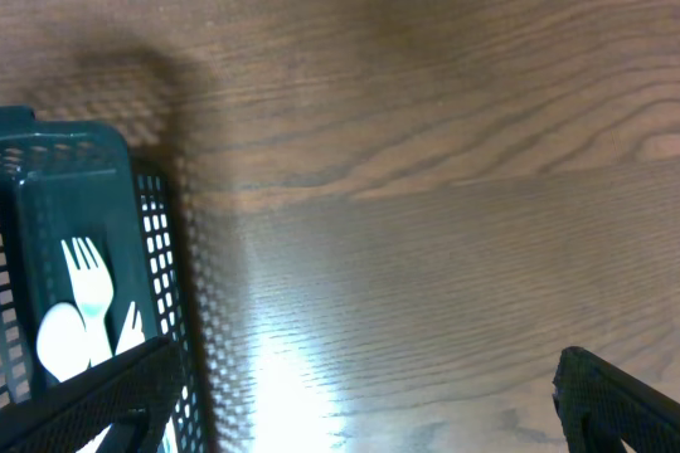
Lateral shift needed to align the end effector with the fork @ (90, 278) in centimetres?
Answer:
Close to 18.9 centimeters left.
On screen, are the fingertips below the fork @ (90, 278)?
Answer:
Yes.
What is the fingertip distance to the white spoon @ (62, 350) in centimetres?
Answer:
The white spoon @ (62, 350) is 27.6 centimeters away.
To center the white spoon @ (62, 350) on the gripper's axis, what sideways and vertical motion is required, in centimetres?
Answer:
It's 20.5 centimeters left and 11.9 centimeters down in the gripper's frame.
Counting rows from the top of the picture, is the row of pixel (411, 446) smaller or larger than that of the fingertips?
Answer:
The row number is larger for pixel (411, 446).
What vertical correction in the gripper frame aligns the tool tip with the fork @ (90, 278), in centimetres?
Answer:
In the gripper's own frame, the vertical correction needed to align with the fork @ (90, 278) is 7.7 centimeters down.
